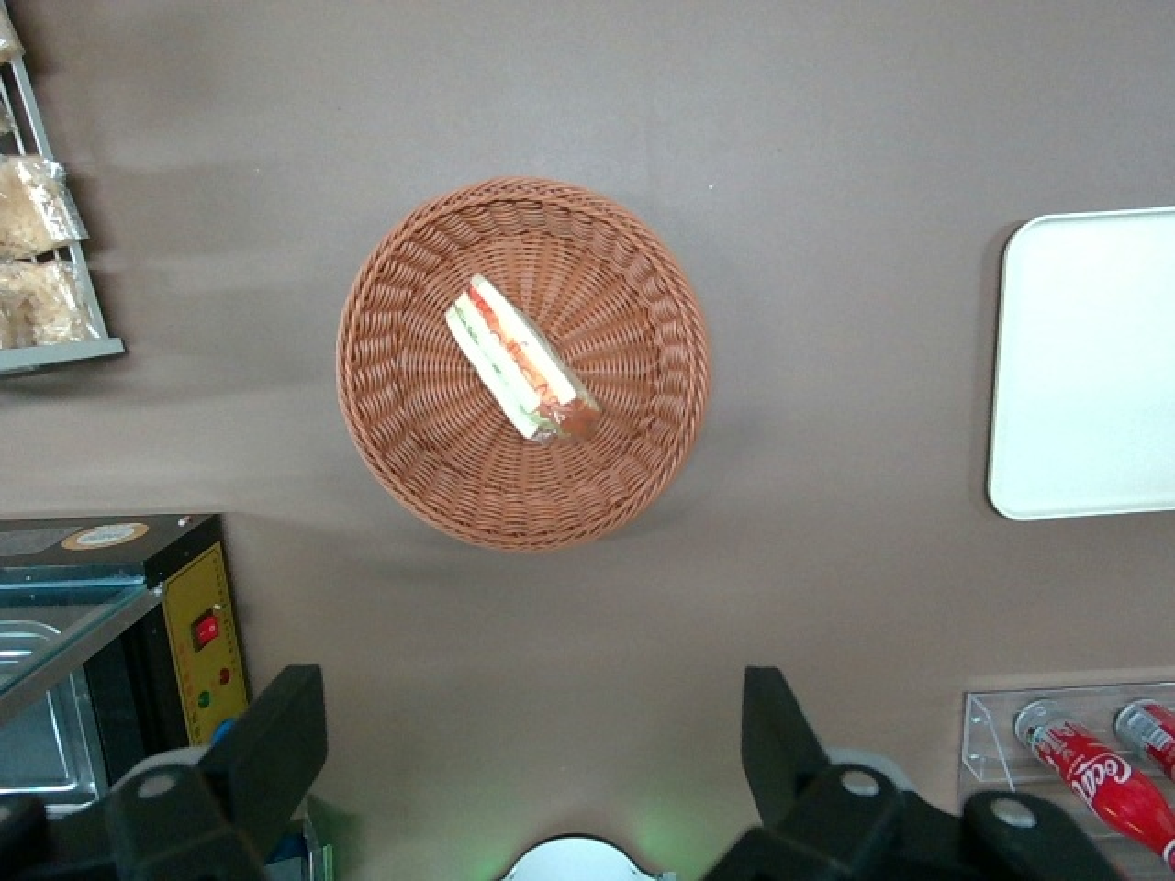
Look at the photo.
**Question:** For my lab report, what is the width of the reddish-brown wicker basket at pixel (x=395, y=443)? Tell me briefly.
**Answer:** Best guess: 29.1 cm.

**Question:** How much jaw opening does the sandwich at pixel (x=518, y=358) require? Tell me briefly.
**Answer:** It measures about 5.4 cm.

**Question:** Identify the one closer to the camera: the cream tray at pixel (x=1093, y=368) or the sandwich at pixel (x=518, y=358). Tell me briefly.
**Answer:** The sandwich is nearer the lens.

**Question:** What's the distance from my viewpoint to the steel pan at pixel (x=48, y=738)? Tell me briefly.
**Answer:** I'd estimate 55.7 cm.

